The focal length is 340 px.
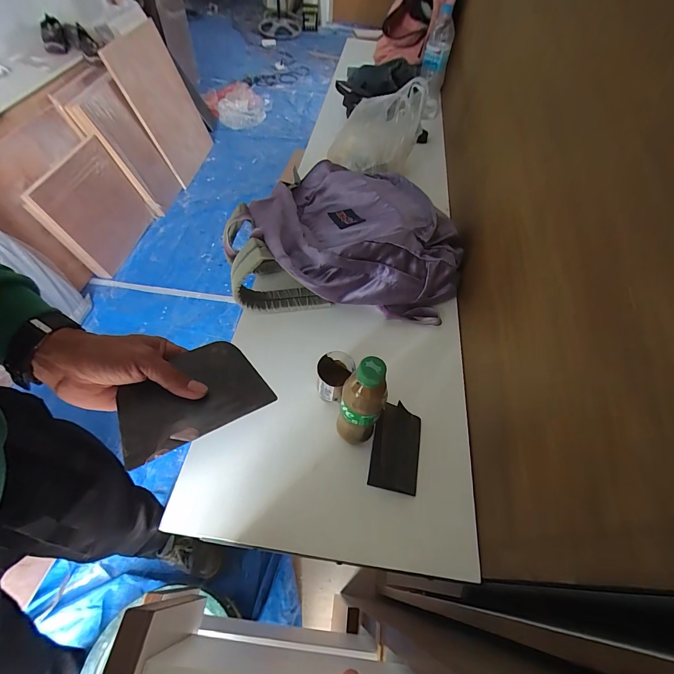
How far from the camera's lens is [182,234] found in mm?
1897

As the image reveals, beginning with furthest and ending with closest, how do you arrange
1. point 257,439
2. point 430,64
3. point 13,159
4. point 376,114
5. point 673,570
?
1. point 13,159
2. point 430,64
3. point 376,114
4. point 257,439
5. point 673,570

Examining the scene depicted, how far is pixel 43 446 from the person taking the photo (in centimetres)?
45.1

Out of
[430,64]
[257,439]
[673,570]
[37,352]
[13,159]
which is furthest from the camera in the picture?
[13,159]

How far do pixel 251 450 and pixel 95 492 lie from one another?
266mm

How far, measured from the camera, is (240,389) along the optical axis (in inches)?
14.54

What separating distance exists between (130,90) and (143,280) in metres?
0.97

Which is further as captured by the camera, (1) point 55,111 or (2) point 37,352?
(1) point 55,111

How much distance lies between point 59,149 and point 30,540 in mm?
1715

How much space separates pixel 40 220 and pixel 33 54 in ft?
2.51

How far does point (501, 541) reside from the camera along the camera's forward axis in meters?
0.39

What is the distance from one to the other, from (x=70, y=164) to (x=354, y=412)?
1875 millimetres

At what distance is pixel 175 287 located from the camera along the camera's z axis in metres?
1.65

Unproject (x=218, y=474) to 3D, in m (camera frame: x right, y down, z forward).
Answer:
(-0.179, 0.207, 0.511)

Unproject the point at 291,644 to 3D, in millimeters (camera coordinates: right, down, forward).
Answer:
(-70, 478, 527)

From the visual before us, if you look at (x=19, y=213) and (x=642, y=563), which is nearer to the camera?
(x=642, y=563)

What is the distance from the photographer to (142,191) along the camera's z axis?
1.82 metres

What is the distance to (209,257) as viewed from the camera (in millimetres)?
1785

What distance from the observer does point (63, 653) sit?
0.70 metres

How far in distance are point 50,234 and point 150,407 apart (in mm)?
1648

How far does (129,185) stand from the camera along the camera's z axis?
5.765 feet

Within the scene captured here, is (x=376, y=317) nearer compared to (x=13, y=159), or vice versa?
(x=376, y=317)

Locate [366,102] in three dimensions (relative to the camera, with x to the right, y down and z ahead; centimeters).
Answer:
(6.7, -52.3, 75.8)
